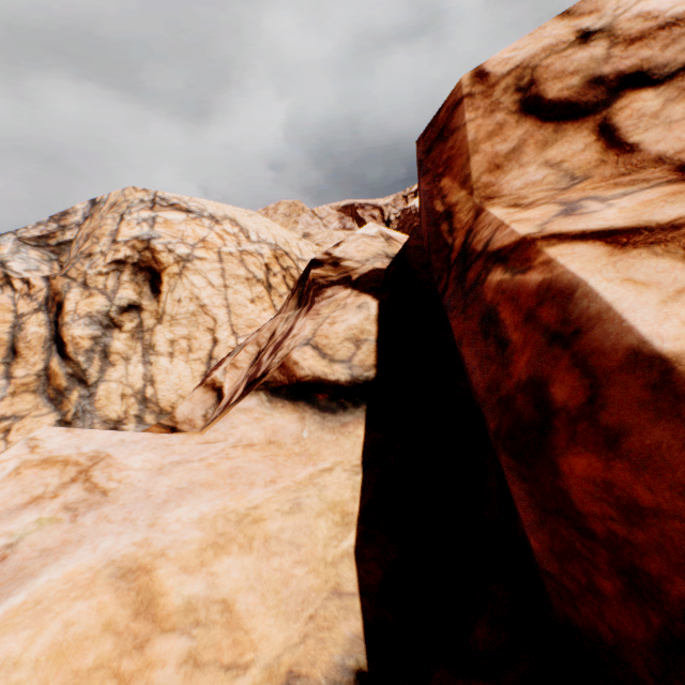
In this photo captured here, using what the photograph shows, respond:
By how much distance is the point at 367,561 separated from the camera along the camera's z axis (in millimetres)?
3166

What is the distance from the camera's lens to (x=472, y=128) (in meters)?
4.13

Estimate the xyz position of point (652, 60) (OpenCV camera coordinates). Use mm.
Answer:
(2854, -2597, 3154)

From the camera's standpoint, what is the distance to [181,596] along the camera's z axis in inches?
104

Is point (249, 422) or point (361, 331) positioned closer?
point (249, 422)

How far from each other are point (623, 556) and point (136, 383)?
47.8ft

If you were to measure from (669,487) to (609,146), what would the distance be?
3132 millimetres

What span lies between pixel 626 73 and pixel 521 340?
3.18 m

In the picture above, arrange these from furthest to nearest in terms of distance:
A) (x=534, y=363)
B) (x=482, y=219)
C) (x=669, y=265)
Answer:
(x=482, y=219), (x=534, y=363), (x=669, y=265)

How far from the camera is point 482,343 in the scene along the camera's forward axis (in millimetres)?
2625

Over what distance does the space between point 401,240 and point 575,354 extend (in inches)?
277

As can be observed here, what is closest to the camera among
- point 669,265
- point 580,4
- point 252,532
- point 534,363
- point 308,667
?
point 669,265

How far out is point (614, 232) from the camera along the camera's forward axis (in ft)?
6.83

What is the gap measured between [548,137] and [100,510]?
579 centimetres

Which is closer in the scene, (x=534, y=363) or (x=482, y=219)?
(x=534, y=363)

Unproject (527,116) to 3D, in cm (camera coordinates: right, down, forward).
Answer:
(202, -248, 376)

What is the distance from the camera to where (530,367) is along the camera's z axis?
2027mm

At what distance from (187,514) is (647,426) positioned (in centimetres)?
350

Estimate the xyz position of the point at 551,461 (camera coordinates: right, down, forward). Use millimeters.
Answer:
(1088, 620, 1780)

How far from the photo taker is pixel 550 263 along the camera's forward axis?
2.13 m

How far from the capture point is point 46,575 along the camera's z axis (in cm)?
265

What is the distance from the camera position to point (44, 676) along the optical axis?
219 cm

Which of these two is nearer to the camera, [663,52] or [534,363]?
[534,363]
